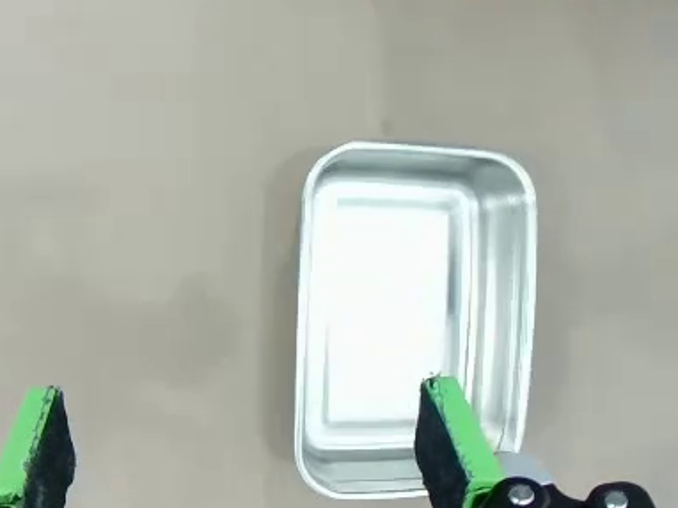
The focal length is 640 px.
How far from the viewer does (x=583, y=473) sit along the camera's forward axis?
408mm

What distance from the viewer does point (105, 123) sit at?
13.43 inches

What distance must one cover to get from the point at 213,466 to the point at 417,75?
0.262 m

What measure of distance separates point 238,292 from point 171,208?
0.060m

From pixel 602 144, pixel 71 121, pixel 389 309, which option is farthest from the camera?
pixel 602 144

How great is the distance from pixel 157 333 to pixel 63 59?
0.549 feet

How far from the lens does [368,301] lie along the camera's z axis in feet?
1.224

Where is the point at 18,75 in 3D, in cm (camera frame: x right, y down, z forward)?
(-18.4, -10.3, 32.9)

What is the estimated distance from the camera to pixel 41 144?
333 mm

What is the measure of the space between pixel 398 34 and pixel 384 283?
0.150 metres

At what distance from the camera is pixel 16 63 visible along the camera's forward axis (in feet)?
1.080

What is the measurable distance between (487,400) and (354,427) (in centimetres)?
8.0

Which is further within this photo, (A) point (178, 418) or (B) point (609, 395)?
(B) point (609, 395)

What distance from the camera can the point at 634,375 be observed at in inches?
16.36

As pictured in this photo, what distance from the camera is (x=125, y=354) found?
34.4 centimetres

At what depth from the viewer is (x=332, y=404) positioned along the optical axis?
0.371 m

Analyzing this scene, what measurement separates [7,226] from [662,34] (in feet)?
1.520

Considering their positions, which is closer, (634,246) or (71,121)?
(71,121)

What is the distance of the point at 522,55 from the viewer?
395 millimetres

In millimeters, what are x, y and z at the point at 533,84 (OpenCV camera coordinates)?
(128, -108, 396)

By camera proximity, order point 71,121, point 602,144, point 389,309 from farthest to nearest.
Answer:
point 602,144, point 389,309, point 71,121

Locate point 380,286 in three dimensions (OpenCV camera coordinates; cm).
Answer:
(2.5, 1.9, 37.5)
